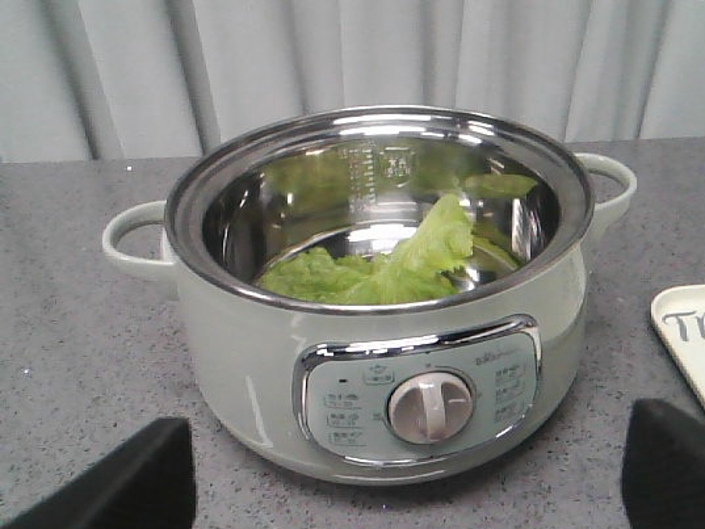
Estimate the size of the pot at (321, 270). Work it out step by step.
True size ≈ 27.1 cm
Edges: (131, 209), (581, 354)
Apparent size = sqrt((581 - 131)^2 + (354 - 209)^2) = 473 px
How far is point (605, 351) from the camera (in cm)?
44.9
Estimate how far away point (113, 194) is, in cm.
66.9
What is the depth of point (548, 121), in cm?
73.6
